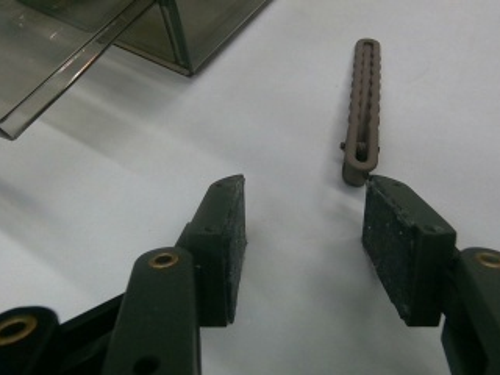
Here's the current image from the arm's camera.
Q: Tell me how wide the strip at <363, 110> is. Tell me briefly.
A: Just about 0.4 inches.
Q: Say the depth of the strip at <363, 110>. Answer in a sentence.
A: It's about 4.9 inches away.
